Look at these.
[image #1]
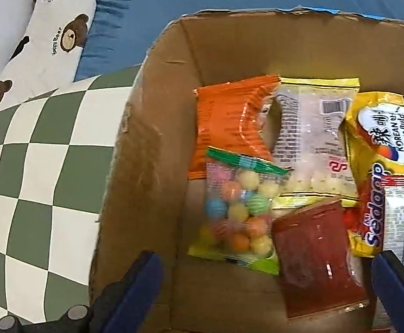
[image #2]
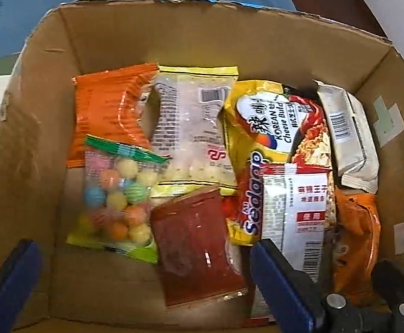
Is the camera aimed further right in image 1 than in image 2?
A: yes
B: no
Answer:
B
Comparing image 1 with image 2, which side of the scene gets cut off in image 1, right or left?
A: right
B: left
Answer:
A
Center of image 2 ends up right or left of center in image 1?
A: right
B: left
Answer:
A
